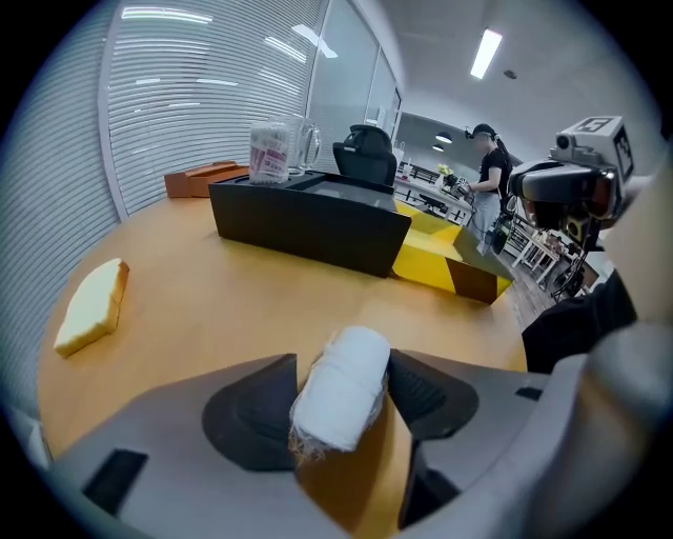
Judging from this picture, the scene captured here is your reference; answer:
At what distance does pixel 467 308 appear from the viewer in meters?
0.171

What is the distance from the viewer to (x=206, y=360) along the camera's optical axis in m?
0.089

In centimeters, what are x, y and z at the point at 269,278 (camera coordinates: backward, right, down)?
(-16.5, -7.6, 0.9)

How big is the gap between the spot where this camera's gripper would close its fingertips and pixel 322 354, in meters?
0.024

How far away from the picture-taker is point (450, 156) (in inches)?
116.53

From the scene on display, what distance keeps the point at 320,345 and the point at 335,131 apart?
169.0 centimetres

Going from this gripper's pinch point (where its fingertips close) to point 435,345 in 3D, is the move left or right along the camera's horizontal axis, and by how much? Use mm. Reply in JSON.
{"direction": "right", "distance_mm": 83}

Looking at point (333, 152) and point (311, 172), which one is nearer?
point (311, 172)

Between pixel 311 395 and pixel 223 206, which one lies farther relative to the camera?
pixel 223 206

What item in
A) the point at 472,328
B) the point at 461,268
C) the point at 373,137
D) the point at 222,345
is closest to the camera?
the point at 222,345

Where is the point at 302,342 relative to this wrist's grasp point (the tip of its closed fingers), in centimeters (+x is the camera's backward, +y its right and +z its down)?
(-0.8, -3.8, 0.4)

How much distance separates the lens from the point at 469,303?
180mm

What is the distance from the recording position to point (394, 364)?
7.8 centimetres

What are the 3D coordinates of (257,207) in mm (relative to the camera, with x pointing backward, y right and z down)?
(-169, -98, -75)

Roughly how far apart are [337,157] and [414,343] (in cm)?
114.4

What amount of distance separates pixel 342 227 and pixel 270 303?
106 millimetres

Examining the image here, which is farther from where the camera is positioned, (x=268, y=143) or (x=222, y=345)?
(x=268, y=143)

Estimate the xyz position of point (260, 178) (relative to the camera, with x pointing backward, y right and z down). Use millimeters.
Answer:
(-178, -104, -121)

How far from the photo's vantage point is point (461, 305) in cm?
17.4

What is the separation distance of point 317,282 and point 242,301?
0.078 m

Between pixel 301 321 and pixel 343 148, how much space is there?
40.61 inches

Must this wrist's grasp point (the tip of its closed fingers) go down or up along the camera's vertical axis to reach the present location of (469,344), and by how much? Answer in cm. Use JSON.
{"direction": "down", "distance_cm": 2.5}

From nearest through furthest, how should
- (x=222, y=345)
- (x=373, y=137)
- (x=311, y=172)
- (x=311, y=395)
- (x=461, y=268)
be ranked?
(x=311, y=395)
(x=222, y=345)
(x=461, y=268)
(x=311, y=172)
(x=373, y=137)

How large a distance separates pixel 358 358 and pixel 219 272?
0.175 m

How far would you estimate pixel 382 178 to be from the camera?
78.6cm

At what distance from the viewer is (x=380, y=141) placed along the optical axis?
0.700m

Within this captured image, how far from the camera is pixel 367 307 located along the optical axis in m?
0.155
